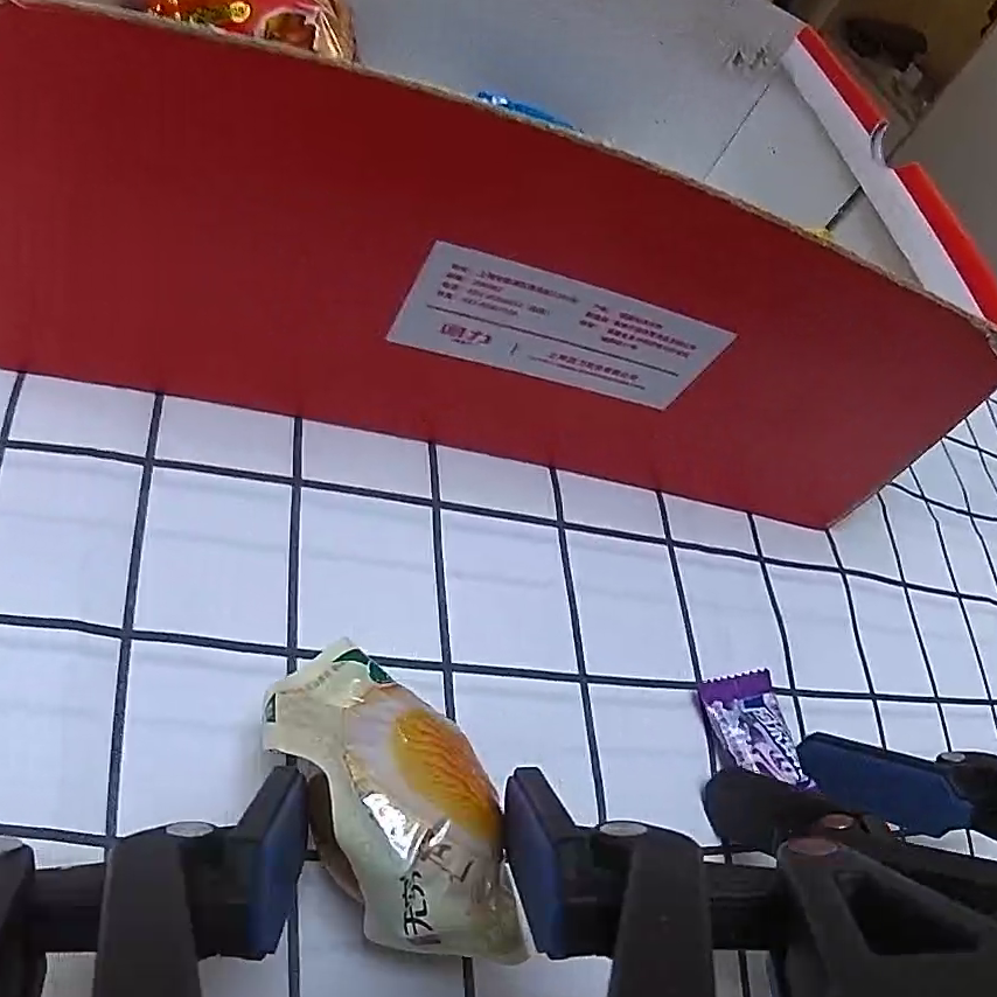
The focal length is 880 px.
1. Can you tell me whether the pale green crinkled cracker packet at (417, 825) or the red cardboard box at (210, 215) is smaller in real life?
The pale green crinkled cracker packet
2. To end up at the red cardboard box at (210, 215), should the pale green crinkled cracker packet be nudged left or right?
Left
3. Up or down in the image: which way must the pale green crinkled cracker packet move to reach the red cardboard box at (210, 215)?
Up
